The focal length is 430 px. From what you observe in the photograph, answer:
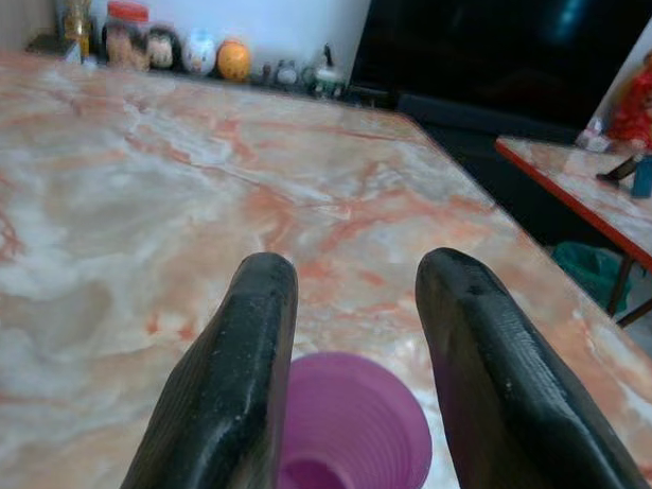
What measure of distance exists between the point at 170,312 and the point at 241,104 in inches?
19.47

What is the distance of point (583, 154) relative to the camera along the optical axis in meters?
0.977

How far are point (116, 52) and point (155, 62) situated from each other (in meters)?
0.111

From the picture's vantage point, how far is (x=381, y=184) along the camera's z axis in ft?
1.941

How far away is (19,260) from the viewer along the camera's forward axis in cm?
33.1

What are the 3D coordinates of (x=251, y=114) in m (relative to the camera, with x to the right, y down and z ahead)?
(-0.119, -0.209, 0.698)

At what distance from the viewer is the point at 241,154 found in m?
0.564

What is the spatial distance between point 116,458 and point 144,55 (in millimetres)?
1234

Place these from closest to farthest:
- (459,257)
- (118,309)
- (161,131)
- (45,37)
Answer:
1. (459,257)
2. (118,309)
3. (161,131)
4. (45,37)

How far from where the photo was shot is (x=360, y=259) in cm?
43.3

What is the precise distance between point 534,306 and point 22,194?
50.3 cm

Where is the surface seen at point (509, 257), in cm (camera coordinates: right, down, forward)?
(21.6, 1.5, 50.7)

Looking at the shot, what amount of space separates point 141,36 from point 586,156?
1192 mm

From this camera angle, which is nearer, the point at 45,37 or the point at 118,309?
the point at 118,309

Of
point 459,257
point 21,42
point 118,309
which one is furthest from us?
point 21,42

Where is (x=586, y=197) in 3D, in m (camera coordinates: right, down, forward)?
(0.460, -0.082, 0.759)

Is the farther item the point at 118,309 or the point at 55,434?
the point at 118,309

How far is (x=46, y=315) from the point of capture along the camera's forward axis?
29.4 centimetres

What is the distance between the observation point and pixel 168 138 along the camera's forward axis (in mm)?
558

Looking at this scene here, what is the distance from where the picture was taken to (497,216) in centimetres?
59.3

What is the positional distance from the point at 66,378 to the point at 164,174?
0.272 metres

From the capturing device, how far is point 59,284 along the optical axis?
319 millimetres

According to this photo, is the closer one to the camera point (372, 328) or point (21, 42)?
point (372, 328)
